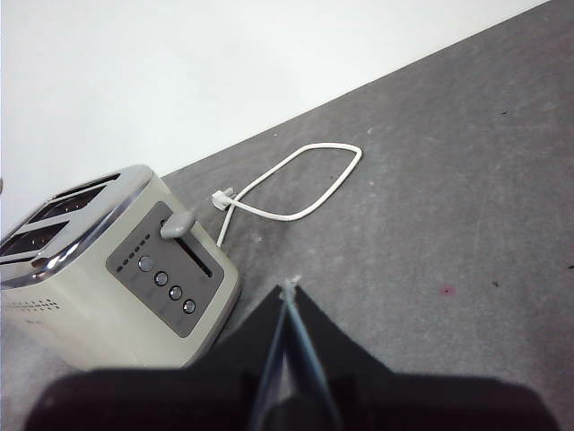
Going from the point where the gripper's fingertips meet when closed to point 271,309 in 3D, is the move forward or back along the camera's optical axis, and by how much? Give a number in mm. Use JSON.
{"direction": "back", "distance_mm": 25}

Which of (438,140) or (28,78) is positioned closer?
(438,140)

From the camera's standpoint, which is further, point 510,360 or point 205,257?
point 205,257

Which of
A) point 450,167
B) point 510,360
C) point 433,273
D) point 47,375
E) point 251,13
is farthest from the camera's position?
point 251,13

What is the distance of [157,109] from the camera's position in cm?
84.6

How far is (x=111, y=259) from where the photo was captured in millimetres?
333

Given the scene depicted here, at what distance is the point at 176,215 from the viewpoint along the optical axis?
0.379 m

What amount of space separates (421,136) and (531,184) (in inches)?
6.99

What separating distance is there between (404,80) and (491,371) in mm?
525

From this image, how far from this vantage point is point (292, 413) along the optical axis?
0.345 feet

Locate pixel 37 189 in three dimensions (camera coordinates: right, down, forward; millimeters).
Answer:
(-658, -63, 1040)

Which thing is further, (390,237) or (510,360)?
(390,237)

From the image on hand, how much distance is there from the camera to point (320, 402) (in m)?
0.080

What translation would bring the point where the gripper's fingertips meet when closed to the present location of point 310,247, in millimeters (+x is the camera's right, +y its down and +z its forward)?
(19, 12, 335)

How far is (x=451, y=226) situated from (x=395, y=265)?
0.210ft

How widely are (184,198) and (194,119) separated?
180mm

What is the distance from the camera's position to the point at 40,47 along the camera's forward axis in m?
0.788

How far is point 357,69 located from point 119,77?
468 millimetres

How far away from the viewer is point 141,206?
36.3 centimetres

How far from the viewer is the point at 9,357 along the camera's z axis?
65.6 cm

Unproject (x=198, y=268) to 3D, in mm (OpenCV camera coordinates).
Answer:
(-95, 54, 401)

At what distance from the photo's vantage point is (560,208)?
0.336 m

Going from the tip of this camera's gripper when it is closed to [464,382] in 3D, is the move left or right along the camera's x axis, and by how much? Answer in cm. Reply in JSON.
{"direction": "right", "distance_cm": 2.5}

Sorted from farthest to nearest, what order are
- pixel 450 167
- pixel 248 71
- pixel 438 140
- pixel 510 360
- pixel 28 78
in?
pixel 28 78
pixel 248 71
pixel 438 140
pixel 450 167
pixel 510 360

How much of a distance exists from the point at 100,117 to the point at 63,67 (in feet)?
0.376

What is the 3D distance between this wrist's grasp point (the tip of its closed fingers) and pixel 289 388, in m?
0.225

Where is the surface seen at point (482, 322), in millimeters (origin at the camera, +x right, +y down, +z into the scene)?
(138, 79, 297)
